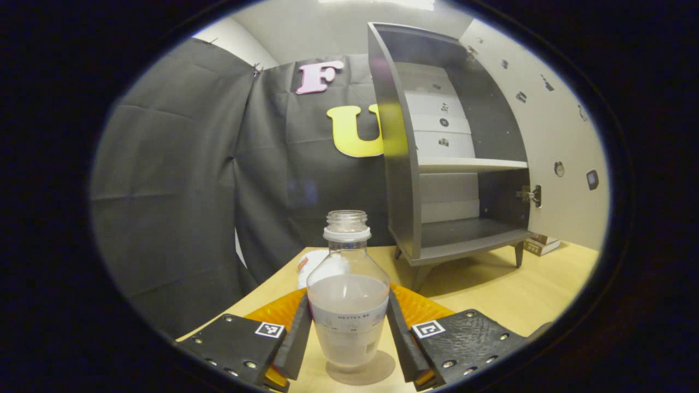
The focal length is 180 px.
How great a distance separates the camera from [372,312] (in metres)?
0.10

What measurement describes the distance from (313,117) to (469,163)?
88.5 centimetres

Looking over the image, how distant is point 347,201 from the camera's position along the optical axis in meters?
0.91

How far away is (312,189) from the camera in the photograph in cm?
91.5

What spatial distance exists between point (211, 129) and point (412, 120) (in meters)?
1.09

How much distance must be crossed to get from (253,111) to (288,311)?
49.69 inches

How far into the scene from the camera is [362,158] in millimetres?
900

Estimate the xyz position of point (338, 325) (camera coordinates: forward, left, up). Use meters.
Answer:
(0.098, 0.007, -0.107)

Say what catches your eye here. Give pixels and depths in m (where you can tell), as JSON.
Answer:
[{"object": "grey cabinet", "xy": [404, 163], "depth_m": 0.397}, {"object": "round brownish coaster", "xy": [367, 374]}]

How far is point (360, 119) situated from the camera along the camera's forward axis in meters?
0.91

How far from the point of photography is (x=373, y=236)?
2.981 ft

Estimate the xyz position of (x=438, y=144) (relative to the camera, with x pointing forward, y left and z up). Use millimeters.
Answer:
(670, -399, 277)

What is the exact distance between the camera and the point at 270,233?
0.91 m

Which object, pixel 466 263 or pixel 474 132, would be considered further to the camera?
pixel 474 132

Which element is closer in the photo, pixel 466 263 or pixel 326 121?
pixel 466 263

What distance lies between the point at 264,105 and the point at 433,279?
4.633 ft

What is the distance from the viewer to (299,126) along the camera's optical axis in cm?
91.2
